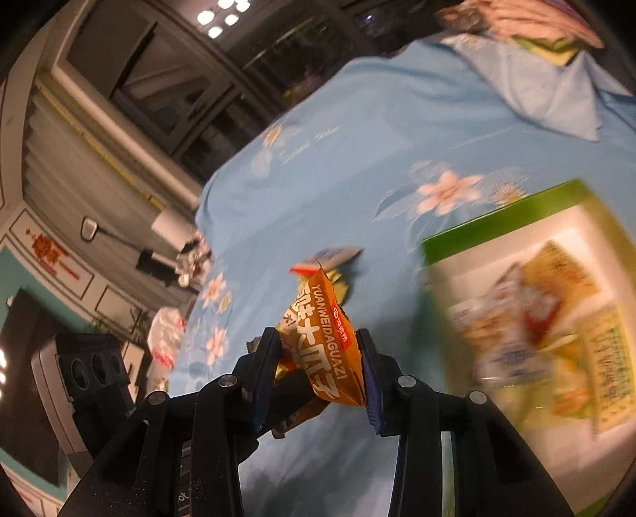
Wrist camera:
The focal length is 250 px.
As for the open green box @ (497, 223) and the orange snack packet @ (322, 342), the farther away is the open green box.
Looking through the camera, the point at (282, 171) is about 22.9 inches away.
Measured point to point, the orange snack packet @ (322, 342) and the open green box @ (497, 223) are 7.7 inches apart.
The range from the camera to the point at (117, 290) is 74.8 inches.
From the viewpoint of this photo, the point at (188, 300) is 71.6 inches away.
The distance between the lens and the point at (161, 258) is 51.7 inches.
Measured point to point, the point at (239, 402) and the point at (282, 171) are 23.4 inches apart.
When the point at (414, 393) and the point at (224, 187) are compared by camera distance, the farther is the point at (224, 187).
